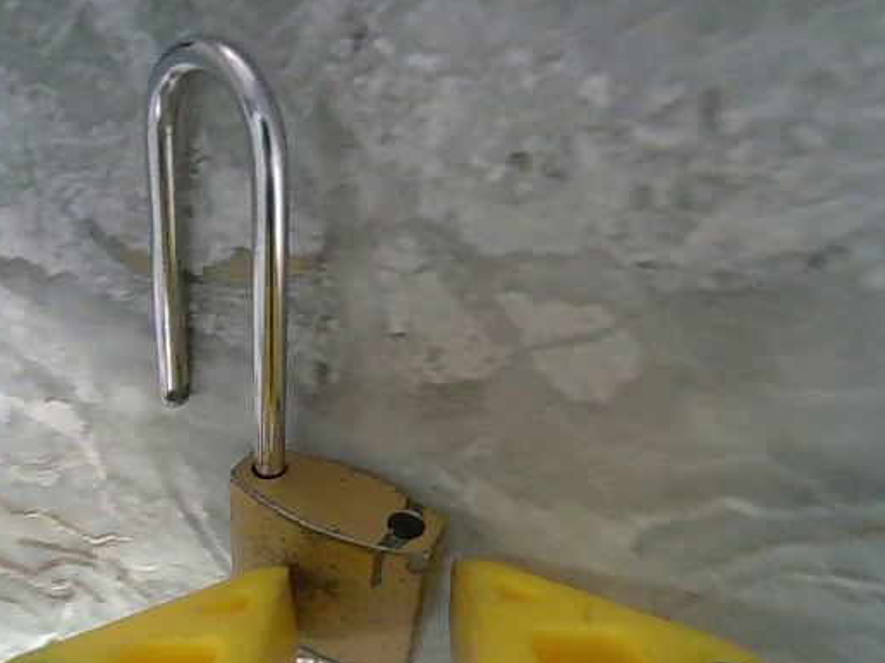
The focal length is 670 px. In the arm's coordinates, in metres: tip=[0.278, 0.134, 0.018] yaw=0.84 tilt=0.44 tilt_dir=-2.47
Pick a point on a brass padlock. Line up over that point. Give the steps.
Brass padlock: pixel (334, 557)
Going straight down, the gripper lands at: (377, 596)
Error right in the image: about -0.005 m
Error up in the image: about 0.009 m
Image right, in the arm's axes = (cos(yaw), sin(yaw)) = (cos(0.84), sin(0.84)) = (0.667, 0.745)
Image up, in the arm's axes = (-sin(yaw), cos(yaw)) = (-0.745, 0.667)
Move = error right * image right + error up * image up = -0.005 * (0.667, 0.745) + 0.009 * (-0.745, 0.667) = (-0.010, 0.002) m
Target = tip + move = (0.278, 0.134) + (-0.010, 0.002) = (0.268, 0.136) m
Distance to move = sqrt((-0.010)^2 + 0.002^2) = 0.010 m
Lined up already (within 0.02 m)? 0.010 < 0.02, so yes
